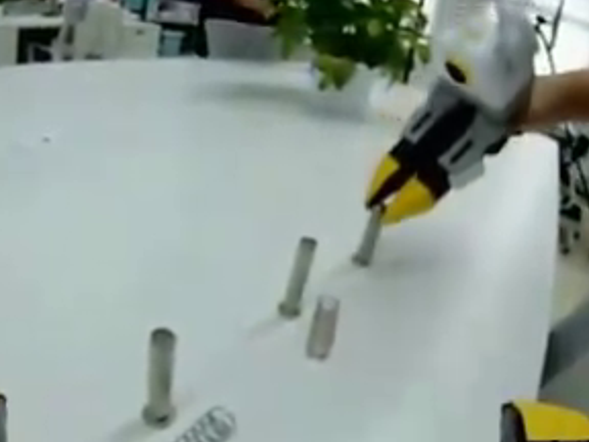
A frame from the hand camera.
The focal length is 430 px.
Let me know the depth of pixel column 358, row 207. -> The camera is 19.6 in from pixel column 358, row 207.
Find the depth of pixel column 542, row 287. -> Close to 16.2 in.
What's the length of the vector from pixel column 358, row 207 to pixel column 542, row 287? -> Approximately 9.1 in.
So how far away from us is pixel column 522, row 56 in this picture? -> It's 10.2 in away.
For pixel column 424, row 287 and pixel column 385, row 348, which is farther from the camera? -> Pixel column 424, row 287 sits farther back.
